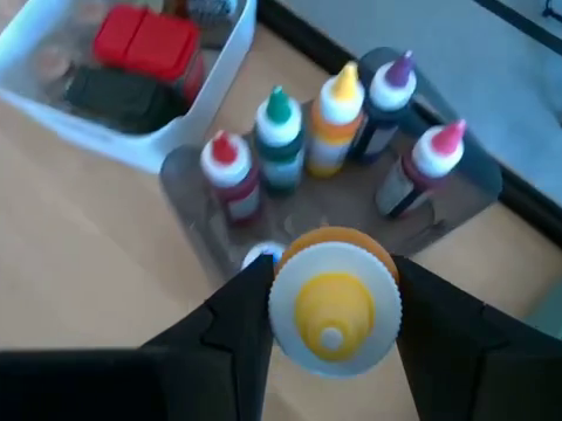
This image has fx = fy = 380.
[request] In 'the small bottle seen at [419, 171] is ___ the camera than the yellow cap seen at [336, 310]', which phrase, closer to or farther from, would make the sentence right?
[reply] Farther from
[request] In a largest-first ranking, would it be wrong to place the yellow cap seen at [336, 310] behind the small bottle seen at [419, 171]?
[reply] No
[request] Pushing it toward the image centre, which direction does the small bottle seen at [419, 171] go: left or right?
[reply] Left
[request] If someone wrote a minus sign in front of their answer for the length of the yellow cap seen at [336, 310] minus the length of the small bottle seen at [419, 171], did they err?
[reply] No
